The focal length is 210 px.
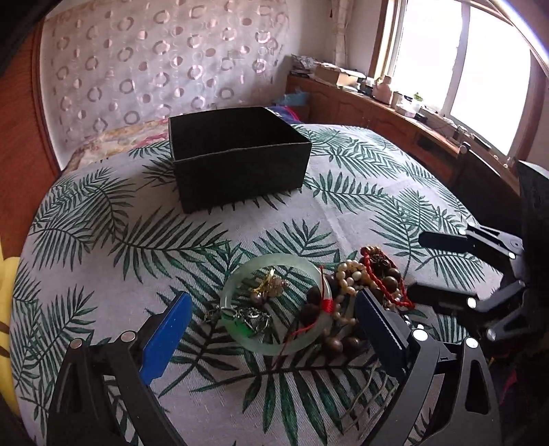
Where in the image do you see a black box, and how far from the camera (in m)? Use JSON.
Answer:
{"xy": [237, 158], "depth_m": 0.163}

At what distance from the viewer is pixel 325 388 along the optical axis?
102 millimetres

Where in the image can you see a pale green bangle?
(275, 347)

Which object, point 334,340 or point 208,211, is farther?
point 208,211

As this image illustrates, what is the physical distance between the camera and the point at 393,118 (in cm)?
106.2

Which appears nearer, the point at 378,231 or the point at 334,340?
the point at 334,340

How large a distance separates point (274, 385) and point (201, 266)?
9.9 cm

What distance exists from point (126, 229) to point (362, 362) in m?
0.23

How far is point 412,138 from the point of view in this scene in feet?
3.29

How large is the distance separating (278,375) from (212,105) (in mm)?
2176

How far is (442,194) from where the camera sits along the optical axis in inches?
11.28

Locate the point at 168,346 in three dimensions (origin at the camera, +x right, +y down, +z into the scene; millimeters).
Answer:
(-46, 49, 74)

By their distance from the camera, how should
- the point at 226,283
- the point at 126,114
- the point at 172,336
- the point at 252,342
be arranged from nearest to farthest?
the point at 172,336 < the point at 252,342 < the point at 226,283 < the point at 126,114

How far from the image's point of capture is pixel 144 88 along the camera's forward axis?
126.3 centimetres

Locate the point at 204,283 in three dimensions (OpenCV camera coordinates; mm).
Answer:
(-50, 36, 143)

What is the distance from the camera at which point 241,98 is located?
1772mm

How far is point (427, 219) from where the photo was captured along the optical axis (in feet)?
0.75

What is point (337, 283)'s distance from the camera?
13.9 centimetres

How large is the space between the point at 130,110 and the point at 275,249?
81.37 inches
